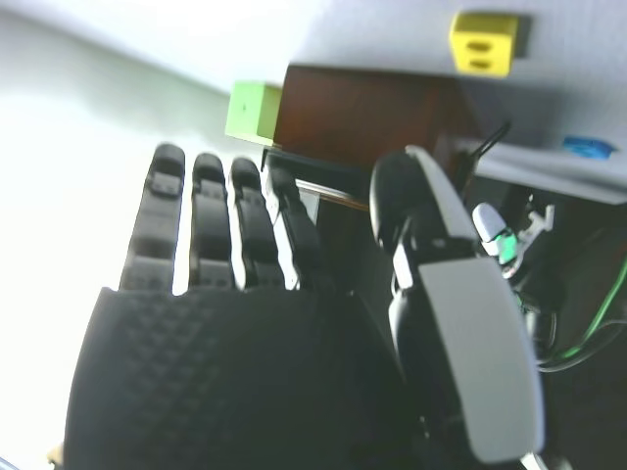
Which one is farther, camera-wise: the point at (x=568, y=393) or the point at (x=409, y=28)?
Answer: point at (x=568, y=393)
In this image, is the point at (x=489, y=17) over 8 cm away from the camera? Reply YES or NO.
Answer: YES
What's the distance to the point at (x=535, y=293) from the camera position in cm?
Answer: 64.3
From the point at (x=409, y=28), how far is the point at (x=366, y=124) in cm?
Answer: 7.1
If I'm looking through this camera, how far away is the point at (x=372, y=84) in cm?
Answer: 21.9
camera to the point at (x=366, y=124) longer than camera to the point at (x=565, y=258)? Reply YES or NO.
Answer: NO
